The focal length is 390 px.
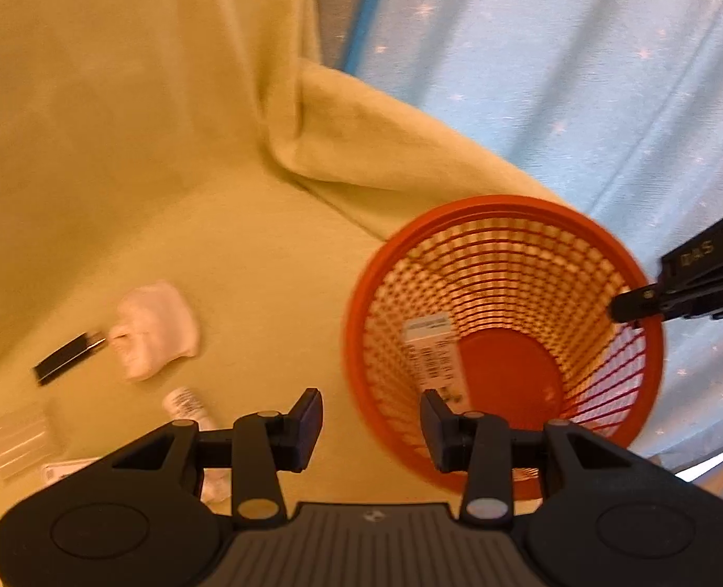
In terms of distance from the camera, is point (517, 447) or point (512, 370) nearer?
point (517, 447)

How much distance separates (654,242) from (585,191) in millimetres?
157

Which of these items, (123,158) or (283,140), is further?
(283,140)

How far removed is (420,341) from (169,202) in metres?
0.315

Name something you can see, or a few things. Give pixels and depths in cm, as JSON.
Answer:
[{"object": "yellow cloth", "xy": [121, 153], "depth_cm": 29.9}]

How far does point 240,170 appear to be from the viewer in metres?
0.477

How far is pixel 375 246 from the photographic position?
495 mm

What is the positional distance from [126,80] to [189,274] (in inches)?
8.08

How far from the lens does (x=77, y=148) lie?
9.80 inches

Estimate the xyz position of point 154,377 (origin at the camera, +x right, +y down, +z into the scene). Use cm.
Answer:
(-17.9, 7.2, 30.3)

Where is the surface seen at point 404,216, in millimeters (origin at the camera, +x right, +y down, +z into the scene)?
(51, -93, 469)

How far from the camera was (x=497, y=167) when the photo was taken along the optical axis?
1.326ft

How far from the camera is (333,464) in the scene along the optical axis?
0.311 meters

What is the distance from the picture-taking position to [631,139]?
0.421 m

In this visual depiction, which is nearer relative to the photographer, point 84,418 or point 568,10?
point 84,418

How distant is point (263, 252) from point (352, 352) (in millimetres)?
232

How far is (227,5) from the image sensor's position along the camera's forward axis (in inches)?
11.54

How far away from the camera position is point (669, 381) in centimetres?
63.8
